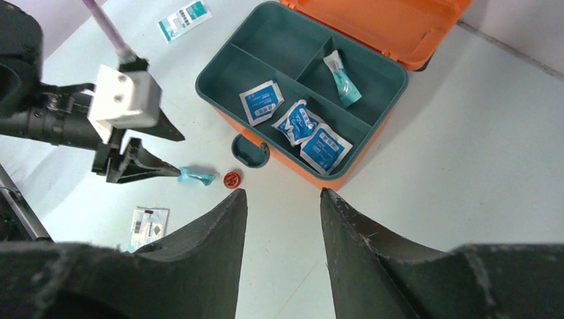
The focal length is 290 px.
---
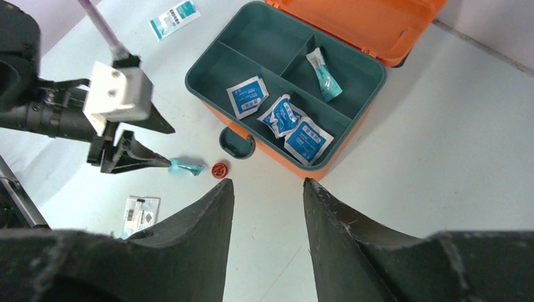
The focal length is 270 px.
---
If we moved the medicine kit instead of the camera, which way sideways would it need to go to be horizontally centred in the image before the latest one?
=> Left.
